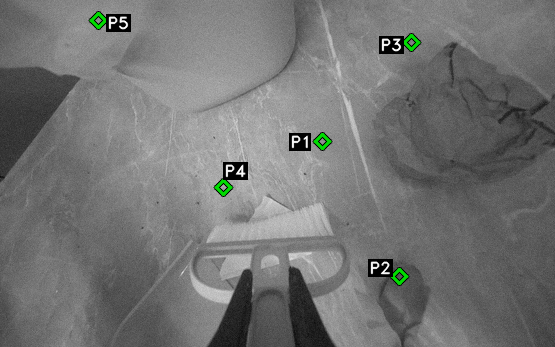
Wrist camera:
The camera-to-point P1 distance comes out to 196 mm.
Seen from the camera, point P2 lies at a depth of 145 mm.
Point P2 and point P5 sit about 240 mm from each other.
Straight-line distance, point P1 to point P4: 114 mm.
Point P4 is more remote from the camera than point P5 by 112 mm.
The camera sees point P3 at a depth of 199 mm.
